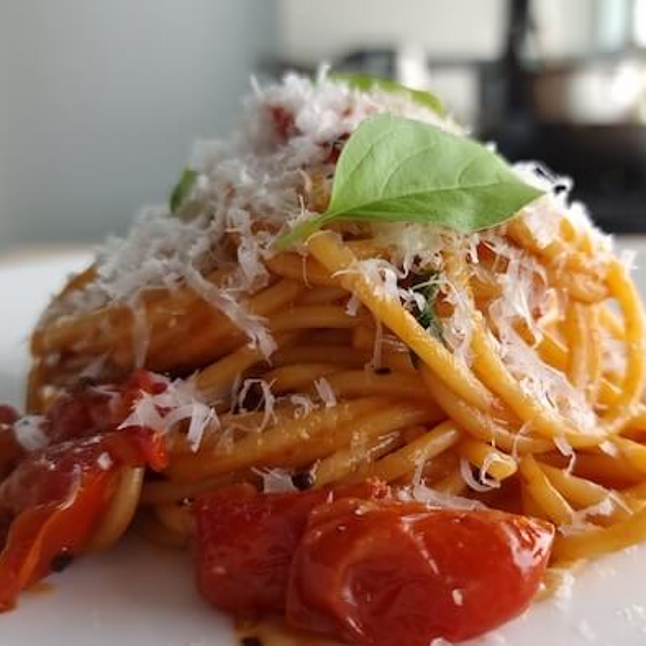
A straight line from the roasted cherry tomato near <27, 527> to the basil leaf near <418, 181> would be 7.7 cm long.
